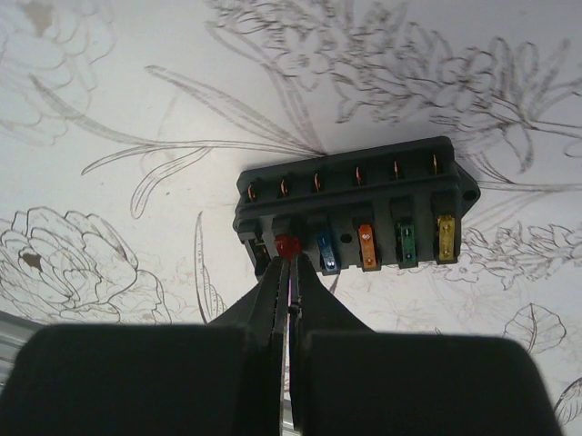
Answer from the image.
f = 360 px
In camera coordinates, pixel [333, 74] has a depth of 5.5 in.
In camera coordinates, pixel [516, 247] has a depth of 6.9 in.
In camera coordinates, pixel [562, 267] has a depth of 7.0 in.
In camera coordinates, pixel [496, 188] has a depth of 6.2 in.
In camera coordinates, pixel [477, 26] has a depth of 4.9 in.
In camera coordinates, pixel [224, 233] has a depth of 7.7 in.
